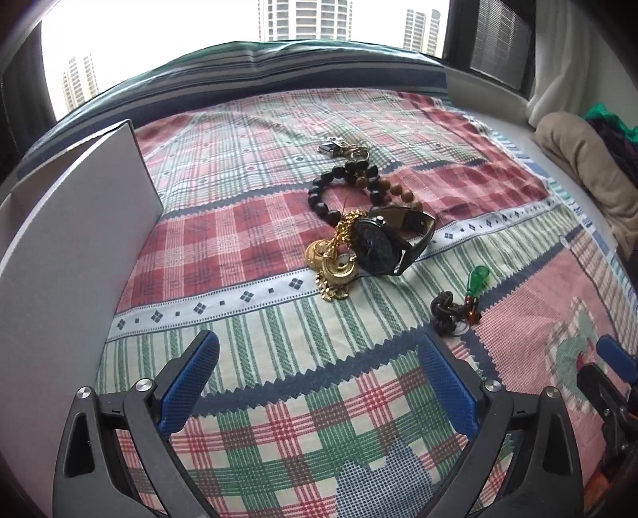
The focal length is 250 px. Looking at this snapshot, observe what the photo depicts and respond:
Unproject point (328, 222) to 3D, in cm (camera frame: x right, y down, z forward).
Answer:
(0.9, -3.2, 18.8)

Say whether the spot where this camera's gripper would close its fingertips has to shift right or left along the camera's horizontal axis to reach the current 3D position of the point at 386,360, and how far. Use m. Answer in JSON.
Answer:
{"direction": "right", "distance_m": 0.039}

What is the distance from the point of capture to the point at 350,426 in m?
0.105

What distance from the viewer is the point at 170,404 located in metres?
0.060

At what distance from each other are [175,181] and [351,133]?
22.3cm

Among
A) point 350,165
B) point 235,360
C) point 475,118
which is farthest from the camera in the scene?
point 475,118

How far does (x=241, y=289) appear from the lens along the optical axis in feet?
0.509

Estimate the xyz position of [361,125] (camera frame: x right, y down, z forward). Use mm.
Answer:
(65, -206, 322)

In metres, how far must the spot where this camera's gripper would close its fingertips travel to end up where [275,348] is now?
0.026

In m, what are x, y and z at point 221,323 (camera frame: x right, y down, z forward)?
(-0.058, 0.036, 0.140)

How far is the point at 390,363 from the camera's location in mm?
124

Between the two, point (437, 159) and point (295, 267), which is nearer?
point (295, 267)

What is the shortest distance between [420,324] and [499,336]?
0.063 m

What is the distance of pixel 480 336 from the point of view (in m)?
0.131

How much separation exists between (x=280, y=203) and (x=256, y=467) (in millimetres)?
193

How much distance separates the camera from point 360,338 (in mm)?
135

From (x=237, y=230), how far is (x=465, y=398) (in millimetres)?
183

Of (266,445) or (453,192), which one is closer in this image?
(266,445)

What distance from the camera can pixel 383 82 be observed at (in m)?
0.450

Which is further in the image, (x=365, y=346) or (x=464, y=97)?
(x=464, y=97)

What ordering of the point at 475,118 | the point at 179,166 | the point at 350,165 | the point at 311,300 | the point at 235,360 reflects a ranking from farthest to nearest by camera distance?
the point at 475,118
the point at 179,166
the point at 350,165
the point at 311,300
the point at 235,360

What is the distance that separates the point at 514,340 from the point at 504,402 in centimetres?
10.6

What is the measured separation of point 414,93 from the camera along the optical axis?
1.581ft

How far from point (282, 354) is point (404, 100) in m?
0.530

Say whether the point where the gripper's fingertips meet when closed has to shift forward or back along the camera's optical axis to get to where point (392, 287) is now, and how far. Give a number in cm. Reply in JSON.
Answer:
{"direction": "forward", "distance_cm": 2.4}

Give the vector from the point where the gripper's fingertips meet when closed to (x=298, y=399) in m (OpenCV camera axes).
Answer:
(-0.009, 0.036, -0.016)

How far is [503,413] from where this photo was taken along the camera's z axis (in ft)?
0.158
